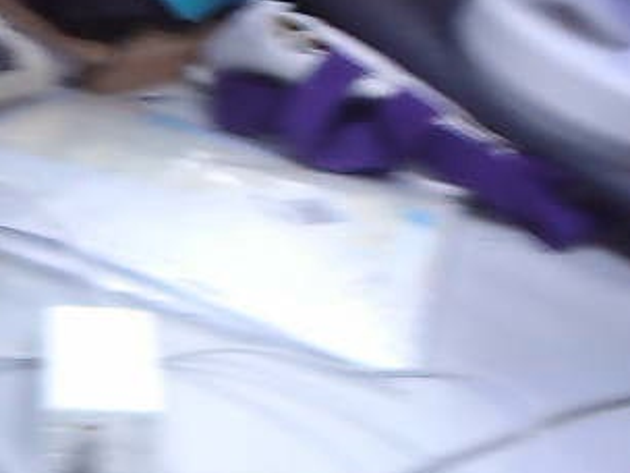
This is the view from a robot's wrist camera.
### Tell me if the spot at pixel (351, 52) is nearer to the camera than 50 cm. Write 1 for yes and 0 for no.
0

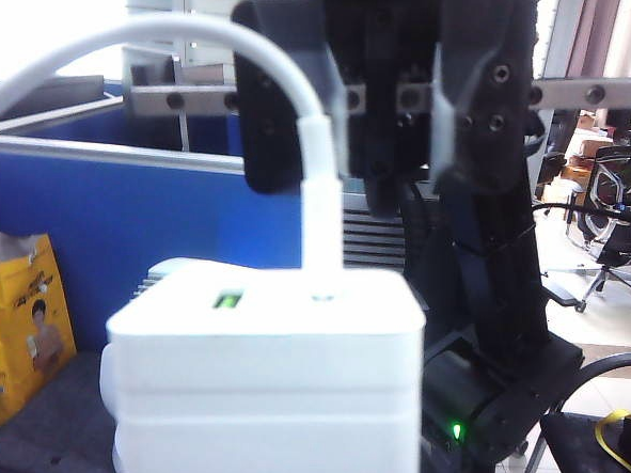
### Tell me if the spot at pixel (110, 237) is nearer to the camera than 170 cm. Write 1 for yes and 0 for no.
1

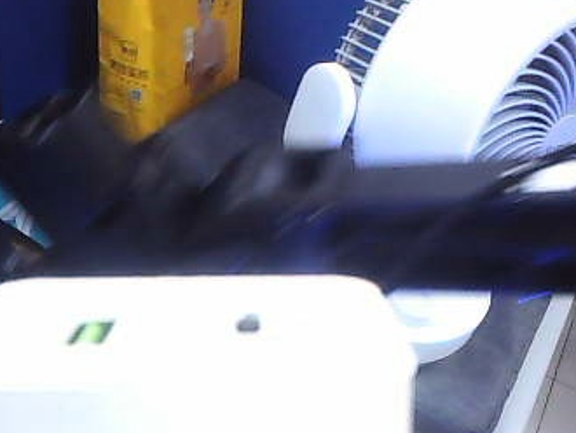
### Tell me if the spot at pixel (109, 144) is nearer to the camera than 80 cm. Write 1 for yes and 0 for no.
1

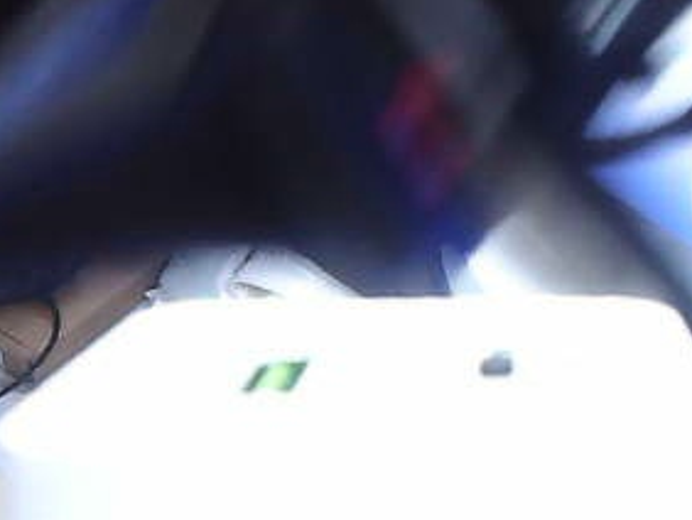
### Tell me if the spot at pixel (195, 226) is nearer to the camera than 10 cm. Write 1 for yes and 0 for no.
0

